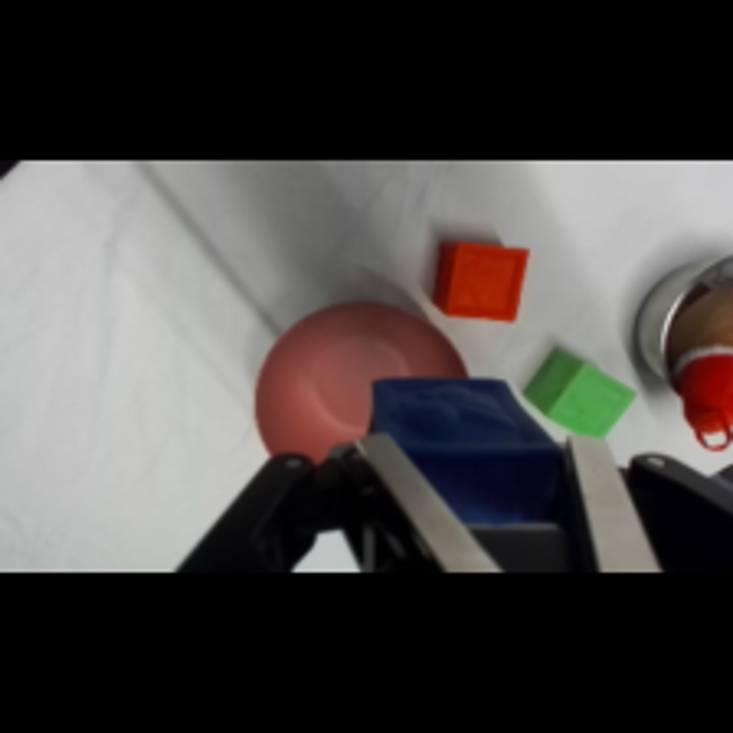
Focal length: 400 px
Distance of the pink bowl at (335,381) relative to the blue cube at (466,453)?
A. 36 cm
B. 25 cm
B
How far would I have to move to get from point (17,197) to the red cube at (482,279) in a straight line?
A. 18 cm
B. 37 cm
B
What is the distance between the camera and the blue cube at (466,453)?
A. 12 cm
B. 7 cm
A
depth from camera for the red cube at (482,279)
A. 30 cm
B. 21 cm
C. 14 cm
A
Kindly provide the distance between point (184,518) and point (620,269).
A. 5 cm
B. 22 cm
C. 10 cm
D. 47 cm
D
